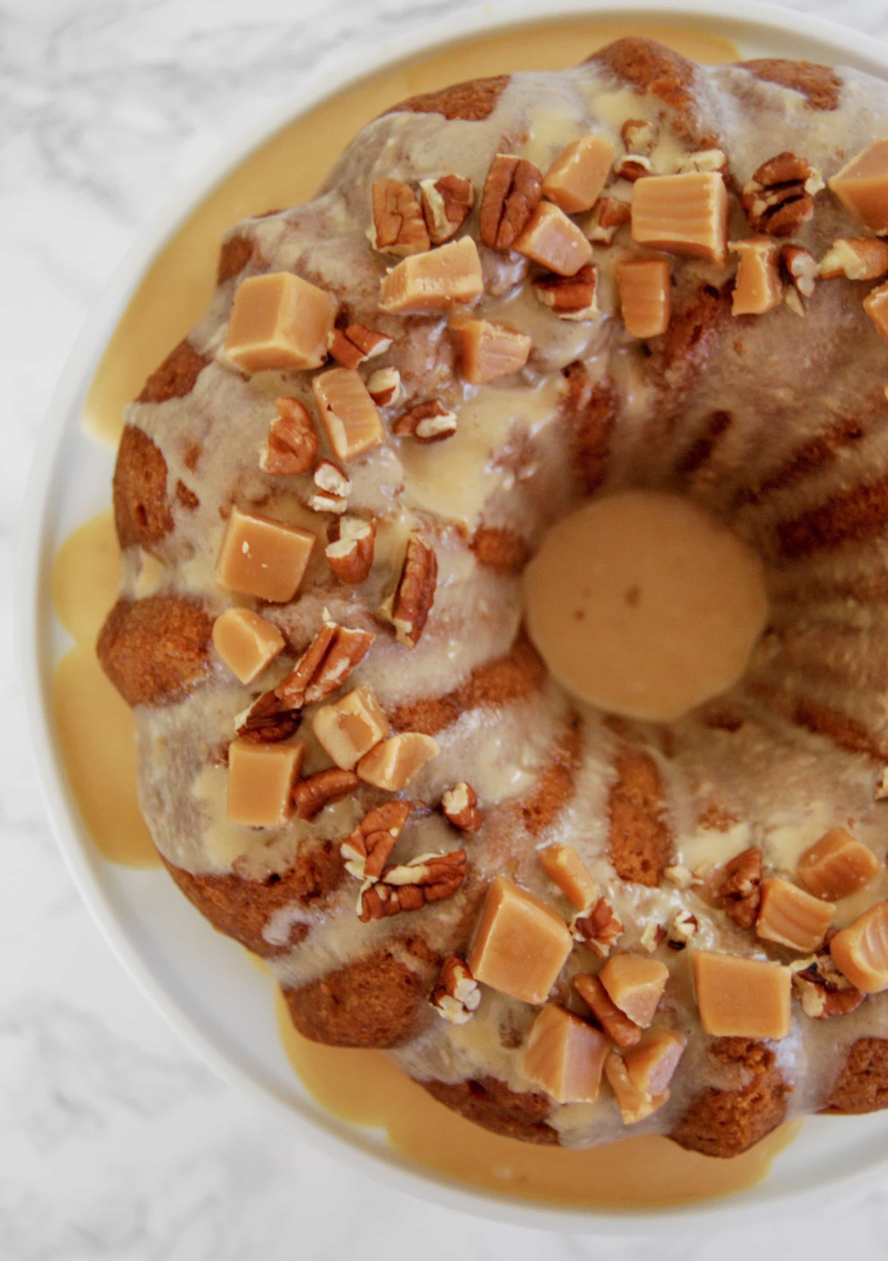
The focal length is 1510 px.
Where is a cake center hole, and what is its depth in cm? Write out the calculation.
Position in the image: (645, 604)
Edge pixels: (526, 577), (761, 632)
Size in the image = sqrt((761 - 526)**2 + (632 - 577)**2) = 241 px
Physical size ~ 6.3 cm
Distance = focal length * physical size / size in the image = 1510 * 6.3 / 241 = 39.5 cm
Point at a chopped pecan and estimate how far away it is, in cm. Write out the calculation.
Position in the image: (413, 592)
Edge pixels: (402, 643), (424, 537)
Size in the image = sqrt((424 - 402)**2 + (643 - 537)**2) = 108 px
Physical size ~ 2.2 cm
Distance = focal length * physical size / size in the image = 1510 * 2.2 / 108 = 30.8 cm
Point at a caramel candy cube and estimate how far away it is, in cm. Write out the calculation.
Position in the image: (518, 943)
Edge pixels: (505, 876), (531, 1001)
Size in the image = sqrt((531 - 505)**2 + (1001 - 876)**2) = 128 px
Physical size ~ 2.6 cm
Distance = focal length * physical size / size in the image = 1510 * 2.6 / 128 = 30.7 cm
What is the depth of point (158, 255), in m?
0.357
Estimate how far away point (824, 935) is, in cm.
31.5
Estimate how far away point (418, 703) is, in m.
0.317
